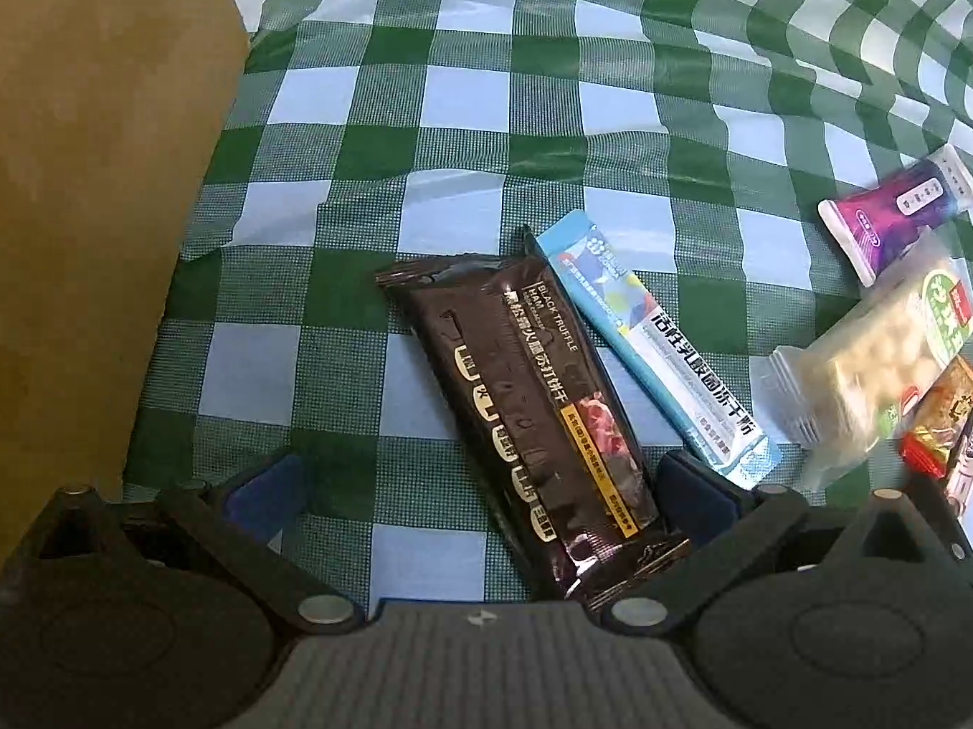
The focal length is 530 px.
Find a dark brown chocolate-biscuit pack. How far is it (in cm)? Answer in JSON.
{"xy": [530, 419], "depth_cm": 14.4}
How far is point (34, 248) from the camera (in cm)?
9.3
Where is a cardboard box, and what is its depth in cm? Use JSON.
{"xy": [57, 190], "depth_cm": 9.9}
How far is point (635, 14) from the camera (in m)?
0.22
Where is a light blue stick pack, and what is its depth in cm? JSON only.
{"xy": [652, 348], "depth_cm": 16.7}
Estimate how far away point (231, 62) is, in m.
0.18
